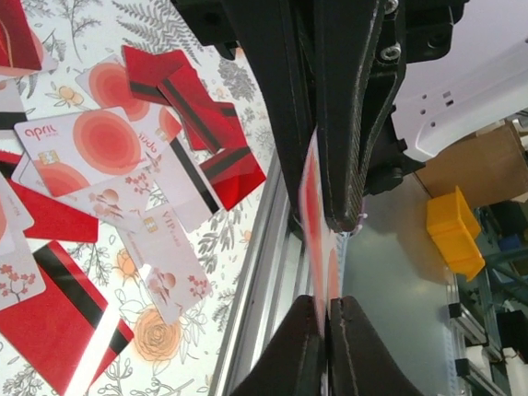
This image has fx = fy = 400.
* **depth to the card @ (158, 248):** 31.5 cm.
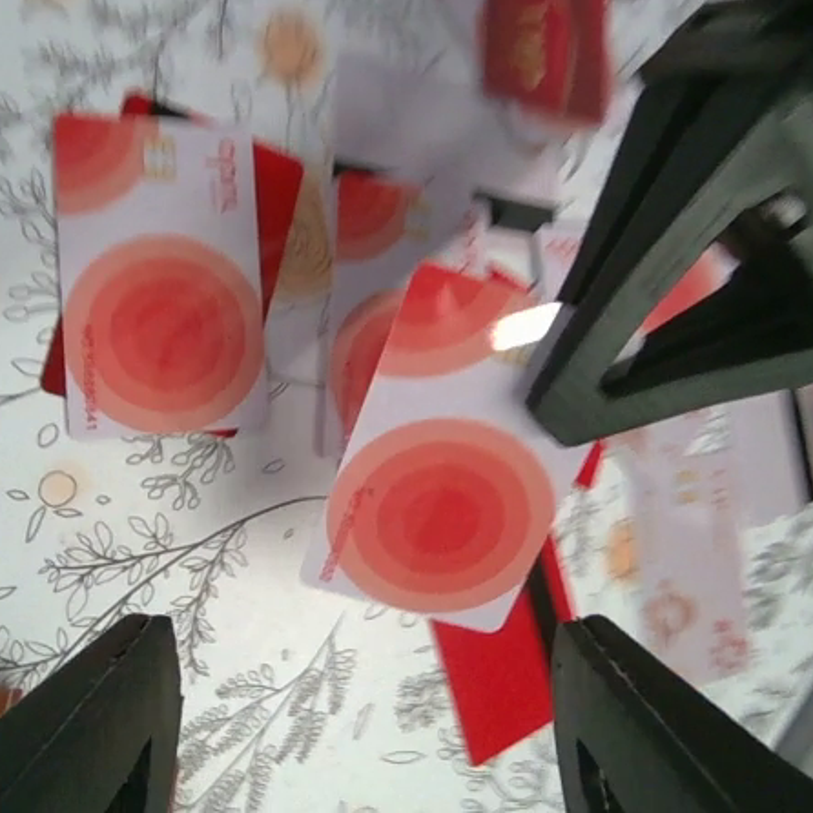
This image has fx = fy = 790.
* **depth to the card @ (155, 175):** 21.4 cm.
